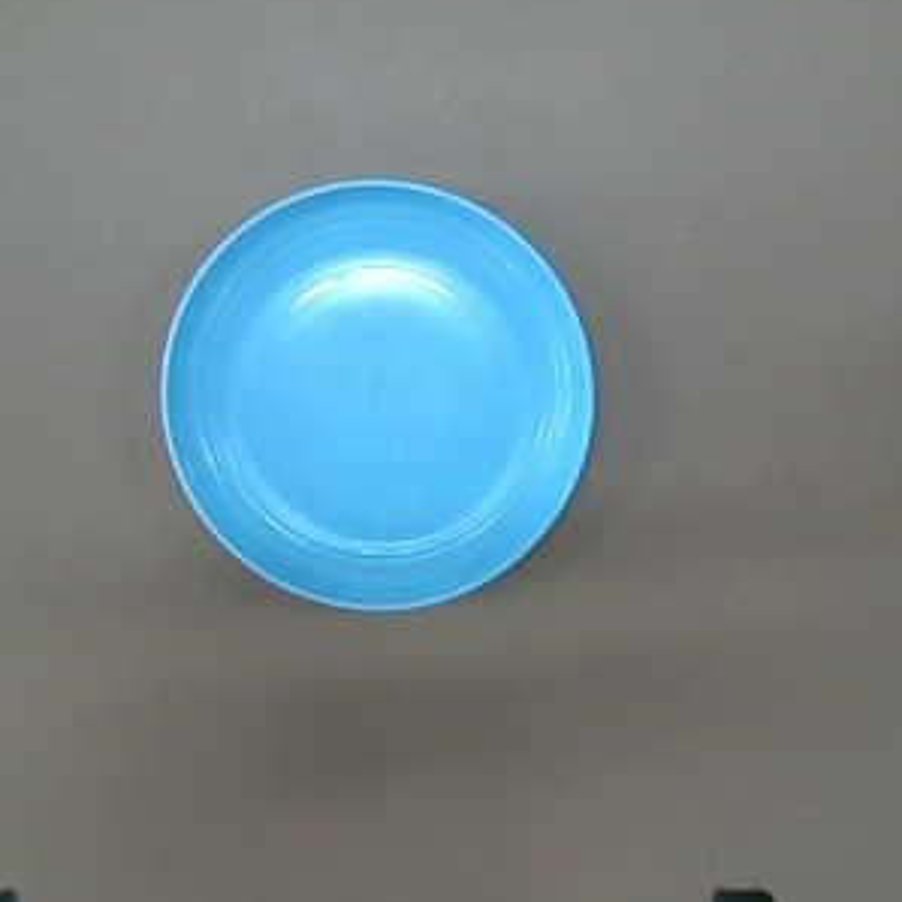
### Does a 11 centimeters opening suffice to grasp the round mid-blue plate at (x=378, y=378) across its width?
no

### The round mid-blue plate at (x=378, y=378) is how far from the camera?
551 millimeters

